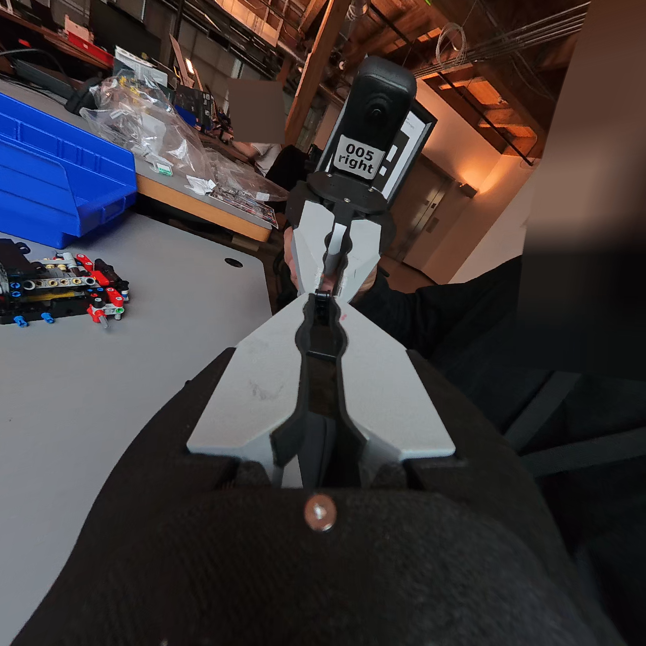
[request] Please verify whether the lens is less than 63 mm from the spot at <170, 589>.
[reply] Yes.
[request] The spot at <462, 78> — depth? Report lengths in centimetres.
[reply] 429.6 cm.
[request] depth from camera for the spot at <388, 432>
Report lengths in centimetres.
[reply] 6.8 cm.
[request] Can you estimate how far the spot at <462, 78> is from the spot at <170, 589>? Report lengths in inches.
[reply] 243.9 in.
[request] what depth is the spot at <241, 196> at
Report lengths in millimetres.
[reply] 716 mm.
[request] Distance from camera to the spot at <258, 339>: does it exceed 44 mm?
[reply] Yes.
